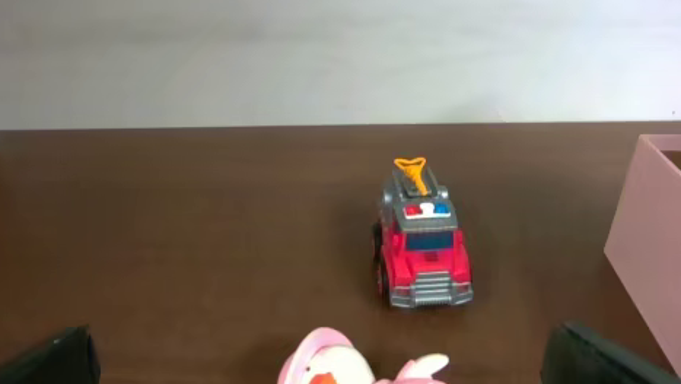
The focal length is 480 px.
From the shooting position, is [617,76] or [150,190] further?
[617,76]

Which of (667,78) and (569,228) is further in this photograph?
(667,78)

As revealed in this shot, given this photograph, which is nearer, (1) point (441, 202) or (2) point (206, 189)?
(1) point (441, 202)

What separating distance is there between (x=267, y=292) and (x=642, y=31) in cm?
51.6

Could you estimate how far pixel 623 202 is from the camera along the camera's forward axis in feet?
1.169

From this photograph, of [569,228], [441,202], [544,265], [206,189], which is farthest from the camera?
[206,189]

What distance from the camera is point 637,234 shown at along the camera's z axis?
33.4 cm

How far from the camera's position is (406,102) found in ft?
2.007

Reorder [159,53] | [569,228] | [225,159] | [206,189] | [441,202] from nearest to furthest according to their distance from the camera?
1. [441,202]
2. [569,228]
3. [206,189]
4. [225,159]
5. [159,53]

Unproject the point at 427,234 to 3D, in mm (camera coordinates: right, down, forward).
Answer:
(59, 29, 326)

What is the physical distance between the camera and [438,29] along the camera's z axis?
56.2cm

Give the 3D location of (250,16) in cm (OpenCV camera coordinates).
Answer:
(-11.0, -21.3, 56.9)

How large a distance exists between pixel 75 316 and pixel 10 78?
45.7 centimetres

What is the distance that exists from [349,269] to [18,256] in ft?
0.969

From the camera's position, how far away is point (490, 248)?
396mm

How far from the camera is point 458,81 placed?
59.3 centimetres

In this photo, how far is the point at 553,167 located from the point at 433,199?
23.5cm

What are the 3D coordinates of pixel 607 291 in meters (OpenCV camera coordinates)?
(0.194, 0.072, 0.350)

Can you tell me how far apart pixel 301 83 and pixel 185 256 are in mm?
294

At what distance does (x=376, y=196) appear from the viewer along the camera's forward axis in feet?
1.554

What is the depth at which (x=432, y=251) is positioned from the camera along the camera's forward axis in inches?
13.01

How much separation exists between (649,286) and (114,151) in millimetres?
576

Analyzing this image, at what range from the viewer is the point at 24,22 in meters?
0.589
